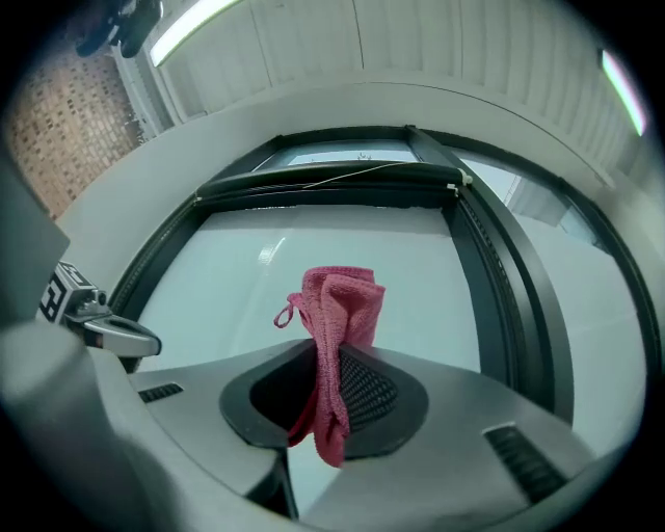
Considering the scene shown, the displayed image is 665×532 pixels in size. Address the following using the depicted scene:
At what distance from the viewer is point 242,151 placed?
0.695 metres

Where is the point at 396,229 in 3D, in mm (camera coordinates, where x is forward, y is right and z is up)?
(340, 148, 83)

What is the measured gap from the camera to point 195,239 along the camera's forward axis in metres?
0.433

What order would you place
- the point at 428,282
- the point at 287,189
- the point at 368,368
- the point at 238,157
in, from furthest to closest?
the point at 238,157
the point at 287,189
the point at 428,282
the point at 368,368

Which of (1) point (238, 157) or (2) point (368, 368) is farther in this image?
(1) point (238, 157)

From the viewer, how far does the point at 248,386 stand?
0.048 metres

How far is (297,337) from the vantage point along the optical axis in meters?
0.229

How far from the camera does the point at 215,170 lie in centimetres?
56.5

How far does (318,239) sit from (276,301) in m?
0.163

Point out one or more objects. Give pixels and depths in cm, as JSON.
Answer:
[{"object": "cloth", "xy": [335, 334], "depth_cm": 10.4}]

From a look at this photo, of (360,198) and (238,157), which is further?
(238,157)

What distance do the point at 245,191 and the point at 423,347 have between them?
1.836 ft

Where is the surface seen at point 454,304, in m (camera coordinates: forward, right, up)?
(0.222, 0.208, -0.067)

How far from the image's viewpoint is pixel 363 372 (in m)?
0.075

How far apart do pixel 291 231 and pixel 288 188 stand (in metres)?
0.119

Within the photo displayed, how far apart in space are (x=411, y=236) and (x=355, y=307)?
0.281 metres

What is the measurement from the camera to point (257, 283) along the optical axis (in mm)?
300

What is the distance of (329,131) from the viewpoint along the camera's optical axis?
92.4 centimetres
